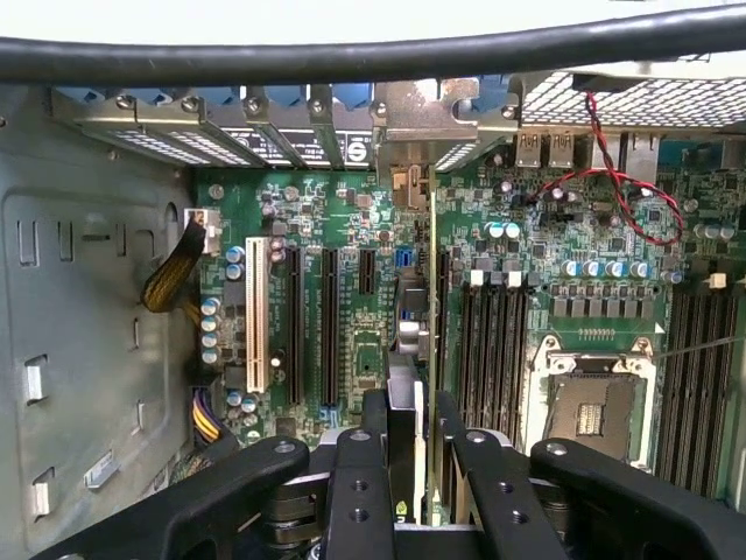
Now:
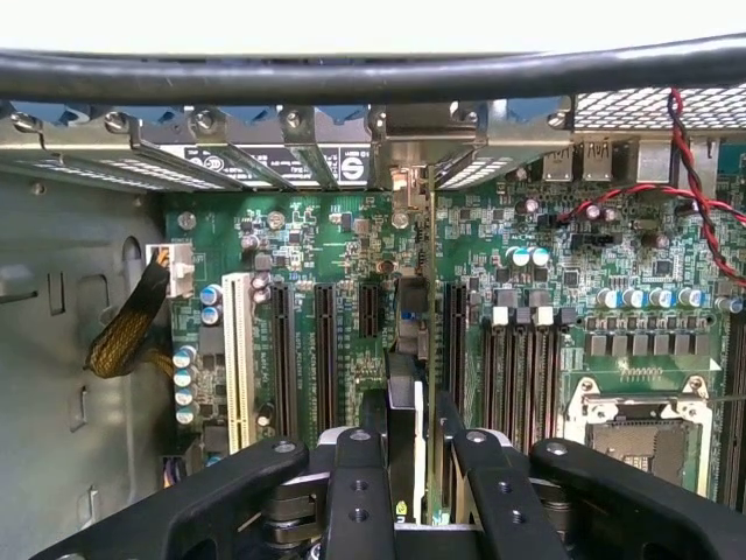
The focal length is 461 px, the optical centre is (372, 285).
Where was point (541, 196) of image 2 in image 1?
[515, 180]
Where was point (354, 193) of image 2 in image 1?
[358, 172]
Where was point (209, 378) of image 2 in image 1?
[230, 326]
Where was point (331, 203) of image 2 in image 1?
[338, 180]
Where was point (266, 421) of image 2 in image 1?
[278, 362]
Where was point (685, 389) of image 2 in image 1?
[634, 348]
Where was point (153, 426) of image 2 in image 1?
[183, 364]
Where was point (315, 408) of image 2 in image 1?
[319, 355]
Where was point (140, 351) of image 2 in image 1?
[179, 294]
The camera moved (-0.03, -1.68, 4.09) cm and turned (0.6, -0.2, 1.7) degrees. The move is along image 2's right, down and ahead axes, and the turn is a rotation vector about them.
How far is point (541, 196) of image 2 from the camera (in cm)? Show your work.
Match in image 1: (515, 180)
Lens distortion: small
With the camera's turn undone = (515, 180) rotated by (-0.6, 0.2, -1.7) degrees = (513, 181)
Disparity in x = 513 − 541 = -28 px
Pixels from centre = 513 − 372 = 141 px
Depth = (focal length × move right − pixels from centre × move ahead) ÷ disparity = (461 × (-0.03) − 141 × 4.09) ÷ (-28) = (-13.83 − 576.69) ÷ (-28) = -590.52 ÷ (-28) = 21.1 cm
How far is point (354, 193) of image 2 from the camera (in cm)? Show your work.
Match in image 1: (358, 172)
Lens distortion: small
With the camera's turn undone = (358, 172) rotated by (-0.6, 0.2, -1.7) degrees = (356, 178)
Disparity in y = 178 − 193 = -15 px
Pixels from centre = 178 − 285 = -107 px
Depth = (focal length × move down − pixels from centre × move ahead) ÷ disparity = (461 × (-1.68) − (-107) × 4.09) ÷ (-15) = (-774.48 − (-437.63)) ÷ (-15) = -336.85 ÷ (-15) = 22.5 cm
